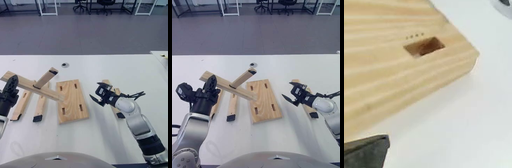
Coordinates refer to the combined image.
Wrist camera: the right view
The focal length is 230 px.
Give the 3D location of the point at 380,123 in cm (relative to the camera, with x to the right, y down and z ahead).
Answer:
(-3.2, 2.8, 17.0)

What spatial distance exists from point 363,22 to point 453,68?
0.074 metres

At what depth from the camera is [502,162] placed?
0.597 ft

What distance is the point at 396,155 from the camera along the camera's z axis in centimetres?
16.0

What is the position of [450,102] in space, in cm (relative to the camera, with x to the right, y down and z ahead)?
(1.9, 1.6, 20.4)

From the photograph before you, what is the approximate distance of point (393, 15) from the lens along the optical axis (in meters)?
0.206

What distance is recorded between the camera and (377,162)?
0.092 metres

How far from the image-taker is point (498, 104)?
0.732 ft

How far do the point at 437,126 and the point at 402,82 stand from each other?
0.045 metres

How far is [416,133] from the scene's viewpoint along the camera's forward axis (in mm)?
175

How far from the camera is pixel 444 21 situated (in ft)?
0.757

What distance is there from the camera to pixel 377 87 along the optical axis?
156 mm

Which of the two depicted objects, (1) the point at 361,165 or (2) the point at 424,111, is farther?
(2) the point at 424,111

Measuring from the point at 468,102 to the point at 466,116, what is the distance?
1.6 cm

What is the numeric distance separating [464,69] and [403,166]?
0.350 feet

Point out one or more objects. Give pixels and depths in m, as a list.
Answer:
- round grommet [500,2]: 0.352 m

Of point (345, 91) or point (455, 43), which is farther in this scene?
point (455, 43)

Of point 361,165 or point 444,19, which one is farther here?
point 444,19
